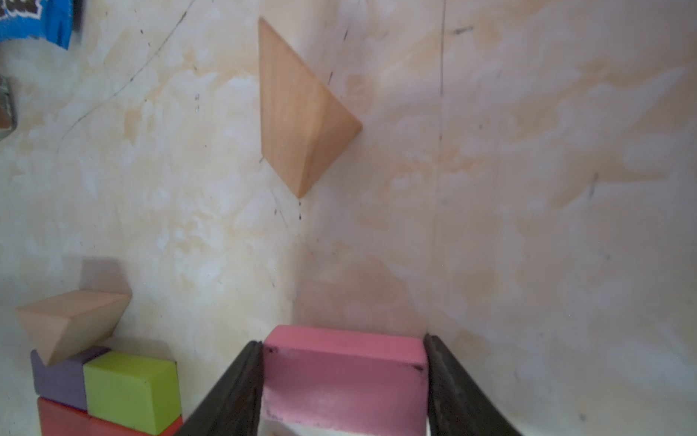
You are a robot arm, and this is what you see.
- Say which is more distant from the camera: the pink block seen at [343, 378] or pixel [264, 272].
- Farther: pixel [264, 272]
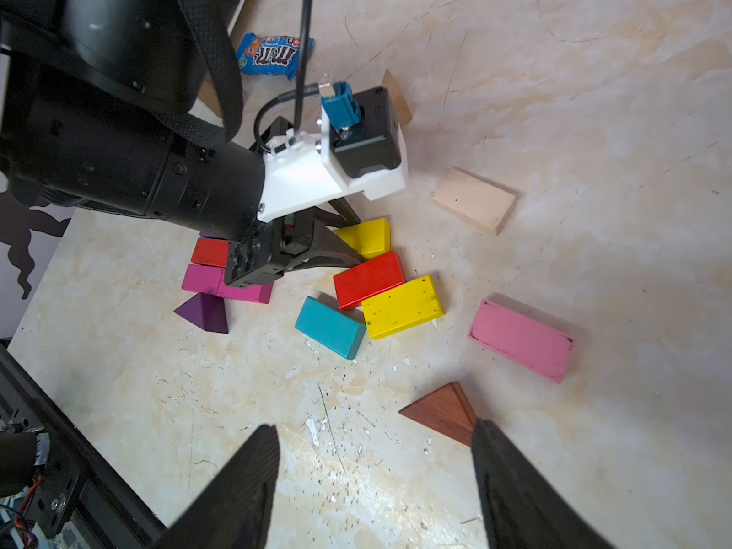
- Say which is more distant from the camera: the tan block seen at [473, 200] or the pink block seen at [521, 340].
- Farther: the tan block
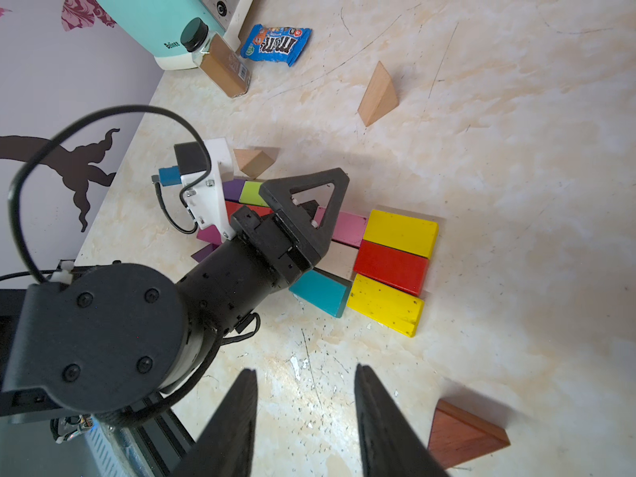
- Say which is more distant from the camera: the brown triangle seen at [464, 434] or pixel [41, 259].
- Farther: pixel [41, 259]
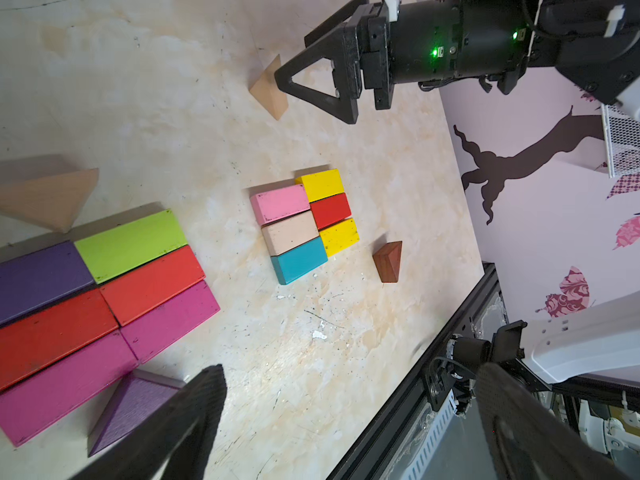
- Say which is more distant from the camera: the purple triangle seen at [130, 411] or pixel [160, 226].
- Farther: pixel [160, 226]
